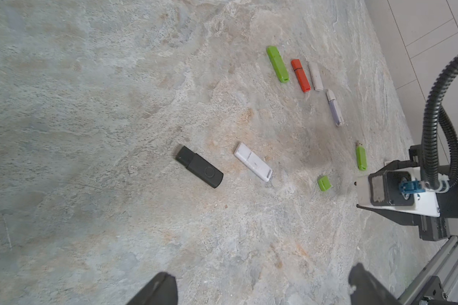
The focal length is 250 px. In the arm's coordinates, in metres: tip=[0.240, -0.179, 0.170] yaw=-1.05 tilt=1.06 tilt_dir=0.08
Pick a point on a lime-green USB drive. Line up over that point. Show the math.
Lime-green USB drive: pixel (360, 157)
Spot straight below the gripper: (152, 270)
Error right in the picture ≈ 0.334 m
Error up in the picture ≈ 0.170 m
Picture right, in the arm's axes = (cos(yaw), sin(yaw)) = (cos(-1.05), sin(-1.05)) = (0.498, -0.867)
Picture up, in the arm's axes = (-sin(yaw), cos(yaw)) = (0.867, 0.498)
Move = error right * picture right + error up * picture up = 0.334 * (0.498, -0.867) + 0.170 * (0.867, 0.498) = (0.314, -0.205) m
Target = tip + move = (0.240, -0.179) + (0.314, -0.205) = (0.554, -0.384) m
Distance to move = sqrt(0.314^2 + (-0.205)^2) = 0.375 m
Already lined up (within 0.02 m)? 0.375 >= 0.02, so no
